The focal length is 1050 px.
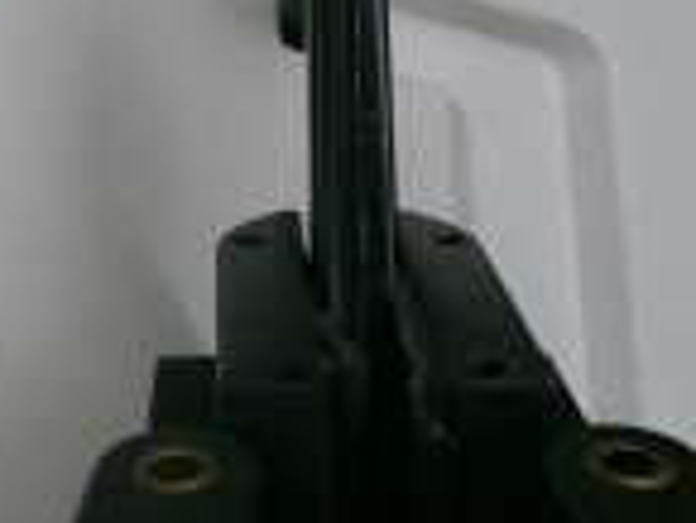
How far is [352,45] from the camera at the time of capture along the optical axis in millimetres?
99

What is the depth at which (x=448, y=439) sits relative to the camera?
7.7 centimetres

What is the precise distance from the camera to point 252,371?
0.255 feet

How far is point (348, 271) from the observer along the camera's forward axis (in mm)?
95

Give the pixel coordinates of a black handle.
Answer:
(343, 11)

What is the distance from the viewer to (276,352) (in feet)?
0.27
